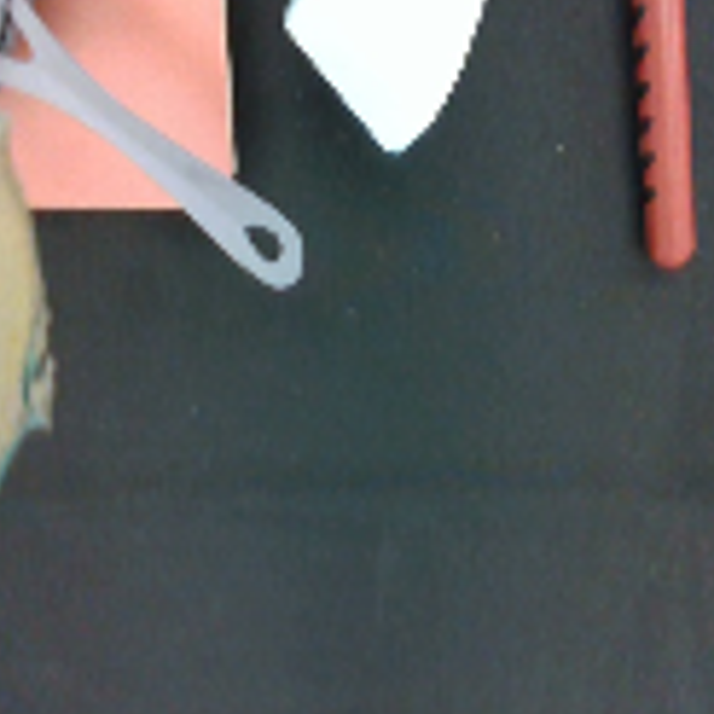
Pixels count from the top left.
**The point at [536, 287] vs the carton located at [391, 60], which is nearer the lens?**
The carton located at [391, 60], it seems.

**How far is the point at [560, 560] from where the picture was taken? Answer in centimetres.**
34.9 cm from the camera.

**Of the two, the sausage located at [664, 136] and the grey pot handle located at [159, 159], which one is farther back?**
Probably the sausage.

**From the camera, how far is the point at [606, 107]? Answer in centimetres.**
The camera is 28.3 cm from the point at [606, 107].

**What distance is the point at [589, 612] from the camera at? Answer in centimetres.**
That's 35.9 cm.

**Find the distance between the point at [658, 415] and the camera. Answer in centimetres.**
Close to 32.7 cm.

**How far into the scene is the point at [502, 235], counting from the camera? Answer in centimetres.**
I'd say 29.5 cm.

